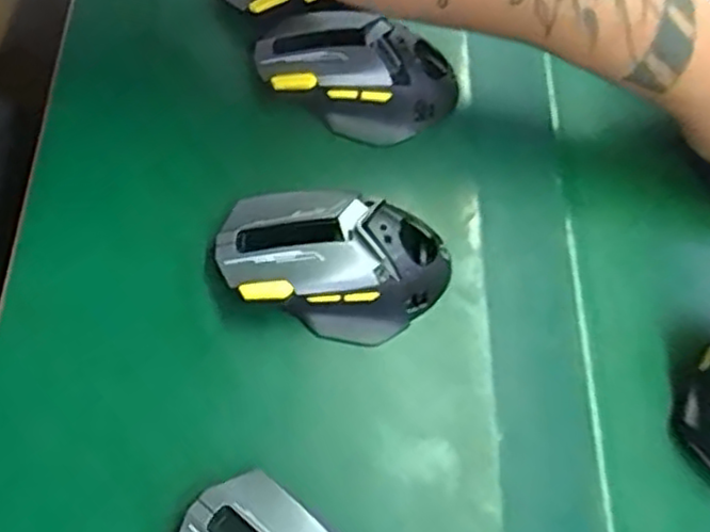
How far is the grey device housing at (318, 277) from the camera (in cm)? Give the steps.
Endpoints: (230, 209), (434, 305)
Physical span ≈ 11.5 cm
Apparent span = √((434 - 230)² + (305 - 209)²) = 225 px
Focal length ≈ 730 px
Depth = focal length × physical span / apparent span = 730 × 11.5 / 225 = 37.3 cm
